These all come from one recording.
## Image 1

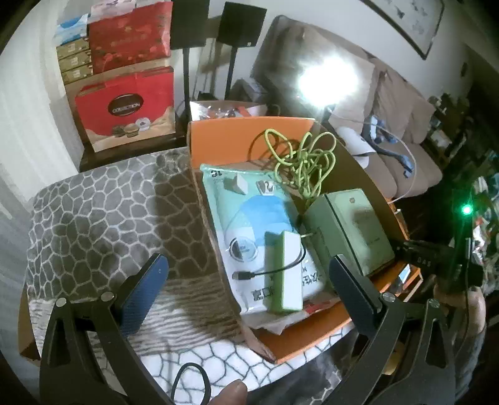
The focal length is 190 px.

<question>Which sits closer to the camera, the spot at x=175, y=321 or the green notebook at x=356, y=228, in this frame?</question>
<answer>spot at x=175, y=321</answer>
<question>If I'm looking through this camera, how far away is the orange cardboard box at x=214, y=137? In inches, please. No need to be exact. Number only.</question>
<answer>11</answer>
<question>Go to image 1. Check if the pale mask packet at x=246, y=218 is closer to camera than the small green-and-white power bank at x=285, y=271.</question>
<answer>No</answer>
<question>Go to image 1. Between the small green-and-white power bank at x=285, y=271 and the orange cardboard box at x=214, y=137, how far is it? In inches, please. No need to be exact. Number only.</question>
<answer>9</answer>
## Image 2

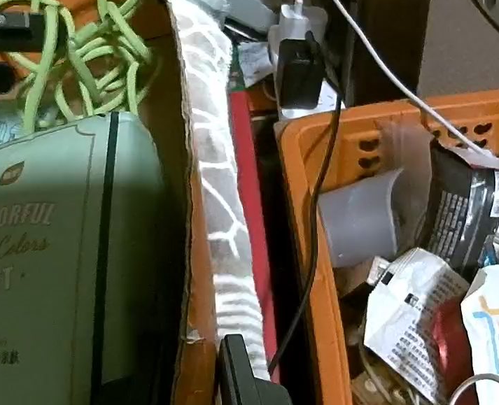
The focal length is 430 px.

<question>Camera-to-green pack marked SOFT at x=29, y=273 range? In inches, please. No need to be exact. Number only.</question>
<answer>4</answer>
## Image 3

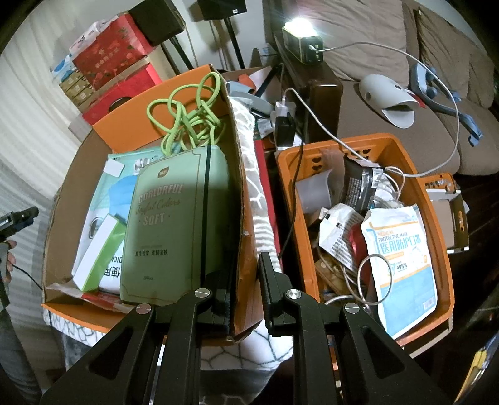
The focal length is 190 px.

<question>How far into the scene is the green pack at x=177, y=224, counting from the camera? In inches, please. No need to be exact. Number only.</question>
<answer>5</answer>
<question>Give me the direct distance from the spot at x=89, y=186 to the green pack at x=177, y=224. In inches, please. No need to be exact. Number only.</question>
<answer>9</answer>
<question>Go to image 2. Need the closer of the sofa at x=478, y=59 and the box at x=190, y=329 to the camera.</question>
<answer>box</answer>
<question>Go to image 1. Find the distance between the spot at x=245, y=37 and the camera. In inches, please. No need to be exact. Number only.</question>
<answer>24</answer>
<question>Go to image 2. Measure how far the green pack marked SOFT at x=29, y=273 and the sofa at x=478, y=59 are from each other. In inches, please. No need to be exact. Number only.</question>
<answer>22</answer>
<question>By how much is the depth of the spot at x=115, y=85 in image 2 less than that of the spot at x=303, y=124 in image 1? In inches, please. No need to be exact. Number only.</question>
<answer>4</answer>
